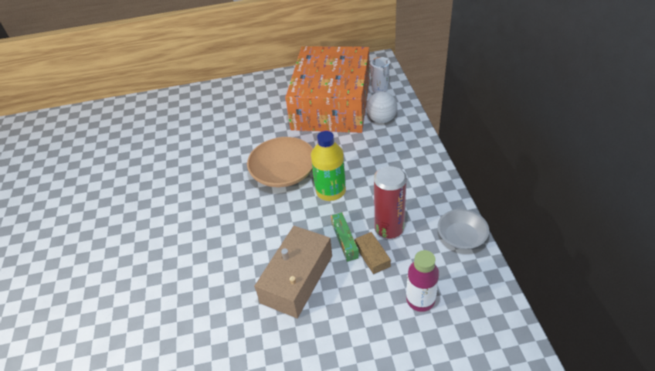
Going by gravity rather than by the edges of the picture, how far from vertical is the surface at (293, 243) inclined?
90 degrees
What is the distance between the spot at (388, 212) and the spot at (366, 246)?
70 mm
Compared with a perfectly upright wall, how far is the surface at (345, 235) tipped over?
90 degrees
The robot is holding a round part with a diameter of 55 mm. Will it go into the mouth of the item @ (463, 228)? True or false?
True
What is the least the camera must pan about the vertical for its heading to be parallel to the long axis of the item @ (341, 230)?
12 degrees
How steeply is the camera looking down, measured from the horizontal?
46 degrees
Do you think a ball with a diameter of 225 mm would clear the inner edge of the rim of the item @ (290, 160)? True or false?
False
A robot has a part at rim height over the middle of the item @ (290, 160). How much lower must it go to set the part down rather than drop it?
34 mm
